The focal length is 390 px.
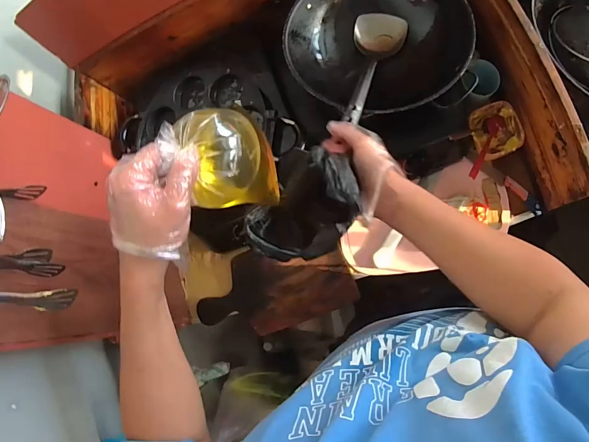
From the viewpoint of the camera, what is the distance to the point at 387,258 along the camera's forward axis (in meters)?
0.726

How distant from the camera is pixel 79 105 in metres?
0.681

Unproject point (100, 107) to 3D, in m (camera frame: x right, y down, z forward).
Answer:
(-0.434, -0.241, 0.754)

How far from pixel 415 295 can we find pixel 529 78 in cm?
41.1

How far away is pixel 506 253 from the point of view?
1.196 ft

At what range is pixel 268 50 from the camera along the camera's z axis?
700 millimetres

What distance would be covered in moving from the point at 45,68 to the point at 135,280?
0.653 m

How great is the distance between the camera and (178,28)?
673mm

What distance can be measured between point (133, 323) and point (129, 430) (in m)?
0.145

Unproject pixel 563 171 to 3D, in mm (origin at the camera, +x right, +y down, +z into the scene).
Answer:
(423, -73, 502)

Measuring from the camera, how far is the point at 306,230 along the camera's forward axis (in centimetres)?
49.8

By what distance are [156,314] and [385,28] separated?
1.960 ft

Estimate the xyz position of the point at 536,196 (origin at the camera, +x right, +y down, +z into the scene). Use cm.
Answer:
(46.7, -4.2, 64.5)

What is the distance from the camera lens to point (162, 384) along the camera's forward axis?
36.4cm

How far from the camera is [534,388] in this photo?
21.5cm

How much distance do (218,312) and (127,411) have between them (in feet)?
1.563

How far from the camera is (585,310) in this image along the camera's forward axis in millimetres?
280
